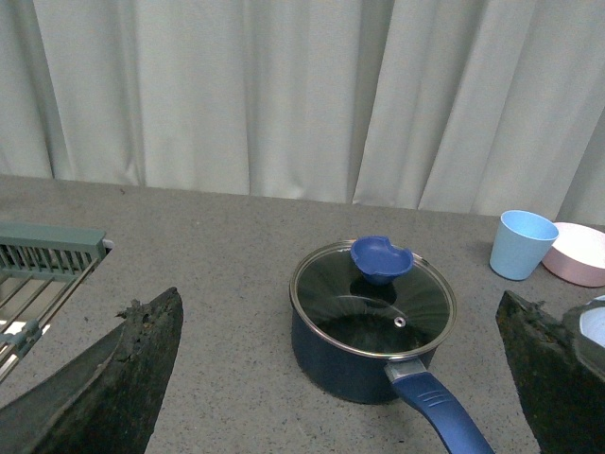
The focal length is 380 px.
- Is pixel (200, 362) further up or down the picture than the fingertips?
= down
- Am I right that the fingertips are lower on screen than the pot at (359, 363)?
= no
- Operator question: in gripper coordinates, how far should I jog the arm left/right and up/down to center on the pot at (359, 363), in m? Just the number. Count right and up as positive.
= (0.040, -0.197)
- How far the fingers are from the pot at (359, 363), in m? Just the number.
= 0.251
